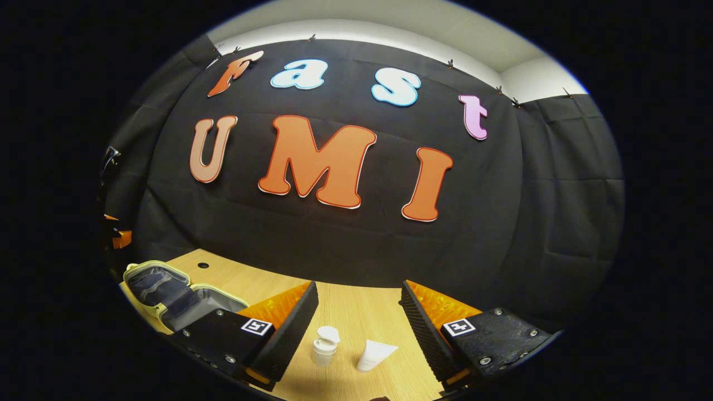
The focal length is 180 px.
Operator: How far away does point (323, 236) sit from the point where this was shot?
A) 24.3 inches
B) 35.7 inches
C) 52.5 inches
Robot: A
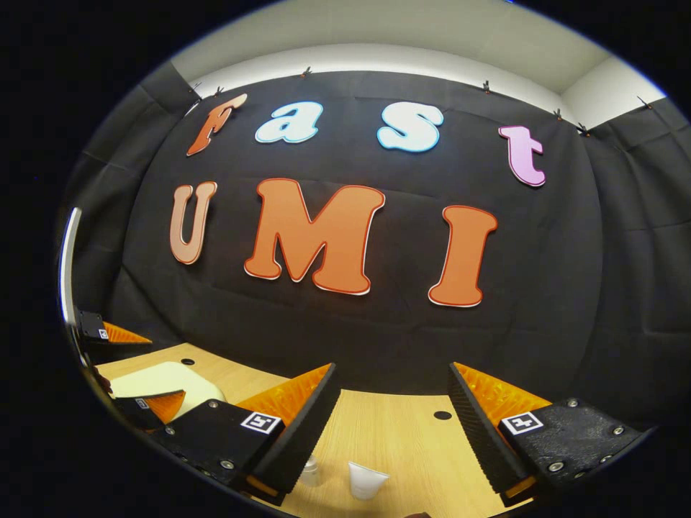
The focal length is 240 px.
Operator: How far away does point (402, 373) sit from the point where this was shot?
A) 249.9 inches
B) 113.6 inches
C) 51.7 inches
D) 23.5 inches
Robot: D
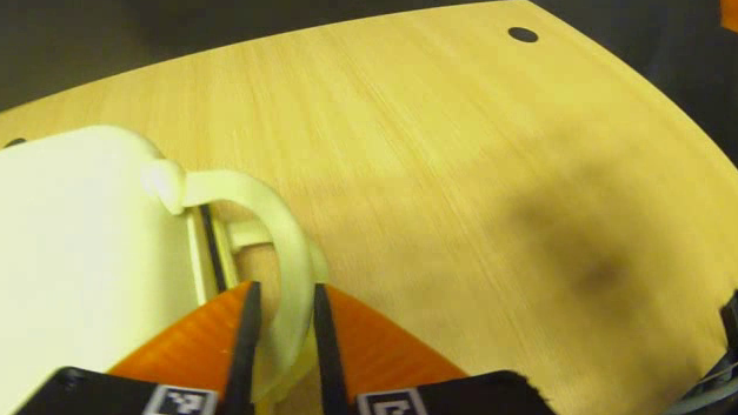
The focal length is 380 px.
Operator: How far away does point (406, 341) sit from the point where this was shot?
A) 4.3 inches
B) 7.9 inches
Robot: A
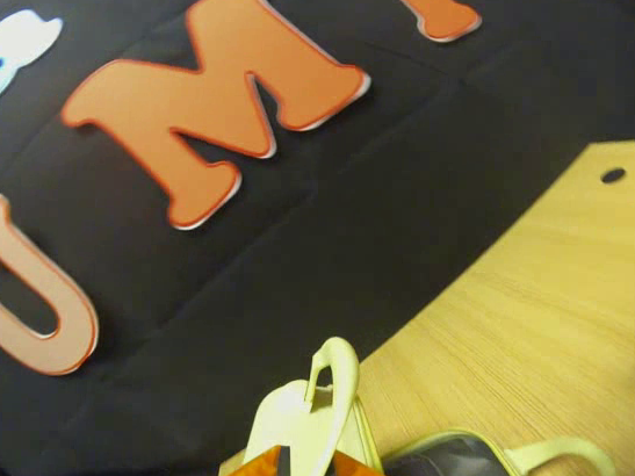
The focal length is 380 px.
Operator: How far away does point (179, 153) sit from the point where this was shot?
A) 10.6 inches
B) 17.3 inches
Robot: B
